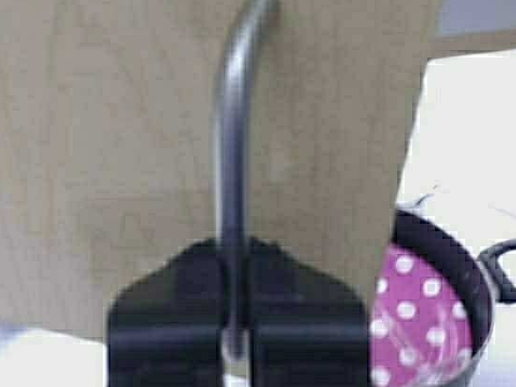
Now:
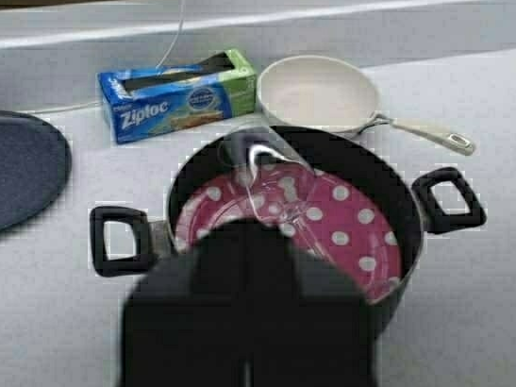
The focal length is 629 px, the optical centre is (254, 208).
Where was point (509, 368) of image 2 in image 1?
out of view
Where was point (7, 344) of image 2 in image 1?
out of view
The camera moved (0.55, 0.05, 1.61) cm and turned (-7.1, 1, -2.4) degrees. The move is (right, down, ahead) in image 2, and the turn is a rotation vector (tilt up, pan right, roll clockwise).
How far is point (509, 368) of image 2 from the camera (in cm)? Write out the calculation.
Match in image 1: out of view, so can't triangulate
Depth by eye ≈ 58.0 cm
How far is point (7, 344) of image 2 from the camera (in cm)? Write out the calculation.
Match in image 1: out of view, so can't triangulate
Depth by eye ≈ 56.0 cm
